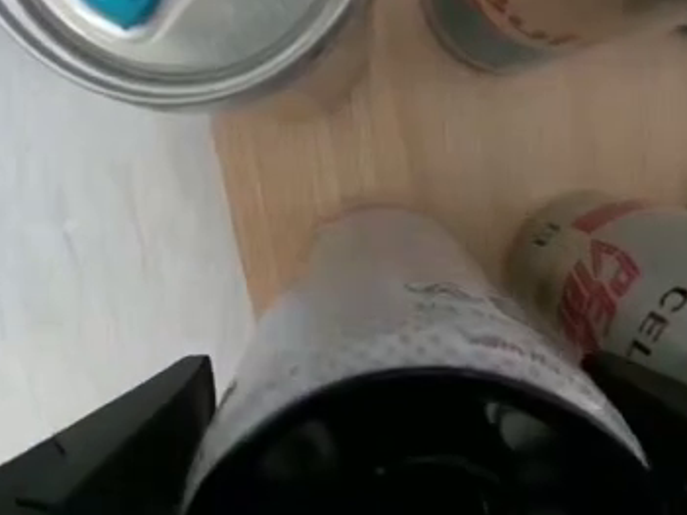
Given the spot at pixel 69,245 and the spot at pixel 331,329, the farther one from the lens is the spot at pixel 69,245.
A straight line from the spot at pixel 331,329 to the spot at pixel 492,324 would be 2 centimetres long.
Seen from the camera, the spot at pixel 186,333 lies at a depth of 26 centimetres.
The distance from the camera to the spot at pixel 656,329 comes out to 12 centimetres.
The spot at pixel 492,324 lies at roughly 8 centimetres from the camera.
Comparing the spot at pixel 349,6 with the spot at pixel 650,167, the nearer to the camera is the spot at pixel 349,6.
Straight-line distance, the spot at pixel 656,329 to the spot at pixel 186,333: 19 centimetres.
